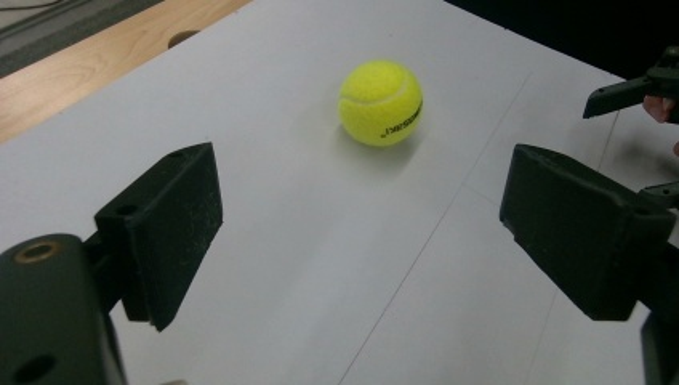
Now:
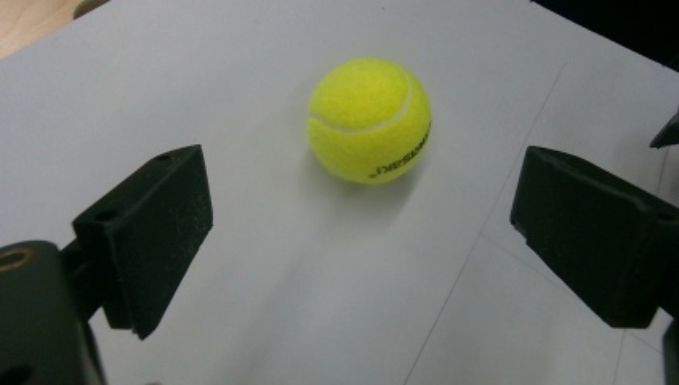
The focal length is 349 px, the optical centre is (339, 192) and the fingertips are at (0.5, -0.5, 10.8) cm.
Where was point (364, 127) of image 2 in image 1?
[376, 100]
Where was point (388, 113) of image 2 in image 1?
[392, 91]
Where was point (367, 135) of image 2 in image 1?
[379, 105]
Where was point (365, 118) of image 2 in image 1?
[377, 94]
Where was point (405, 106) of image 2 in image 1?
[404, 87]
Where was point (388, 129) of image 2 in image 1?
[392, 101]
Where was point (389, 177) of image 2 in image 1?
[395, 139]
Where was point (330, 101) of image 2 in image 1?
[355, 86]
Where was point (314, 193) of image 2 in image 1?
[342, 155]
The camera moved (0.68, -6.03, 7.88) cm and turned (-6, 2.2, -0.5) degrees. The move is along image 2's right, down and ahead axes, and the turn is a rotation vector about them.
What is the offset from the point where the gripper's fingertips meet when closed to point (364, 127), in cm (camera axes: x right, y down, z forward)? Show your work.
Same point in image 1: (376, 100)
Lens distortion: small
Without the rotation = (376, 100) rotated by (6, -2.2, 0.5) degrees = (364, 60)
Parallax in y = 60 - 127 = -67 px
Pixels from centre = 60 - 192 = -132 px
Depth = (focal length * move down - pixels from centre * move ahead) / parallax = (349 * (-6.03) - (-132) * 7.88) / (-67) = (-2104.47 - (-1040.16)) / (-67) = -1064.31 / (-67) = 15.9 cm
Right of the camera = (x - centre x) * depth / focal length = (364 - 339) * 15.9 / 349 = 1.1 cm
Down from the camera = (y - centre y) * depth / focal length = (127 - 192) * 15.9 / 349 = -3.0 cm
Offset = (right, down, depth) - fingertips = (1.1, -3.0, 15.9) - (0.5, -0.5, 10.8) = (0.6, -2.5, 5.1) cm
Would the fingertips close on that exact spot? no
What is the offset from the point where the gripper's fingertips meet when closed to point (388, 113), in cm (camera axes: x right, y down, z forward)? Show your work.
Same point in image 1: (392, 91)
Lens distortion: small
Without the rotation = (392, 91) rotated by (6, -2.2, 0.5) degrees = (381, 51)
Parallax in y = 51 - 113 = -62 px
Pixels from centre = 51 - 192 = -141 px
Depth = (focal length * move down - pixels from centre * move ahead) / parallax = (349 * (-6.03) - (-141) * 7.88) / (-62) = (-2104.47 - (-1111.08)) / (-62) = -993.39 / (-62) = 16.0 cm
Right of the camera = (x - centre x) * depth / focal length = (388 - 339) * 16.0 / 349 = 2.2 cm
Down from the camera = (y - centre y) * depth / focal length = (113 - 192) * 16.0 / 349 = -3.6 cm
Offset = (right, down, depth) - fingertips = (2.2, -3.6, 16.0) - (0.5, -0.5, 10.8) = (1.7, -3.1, 5.2) cm
Would the fingertips close on that exact spot? no
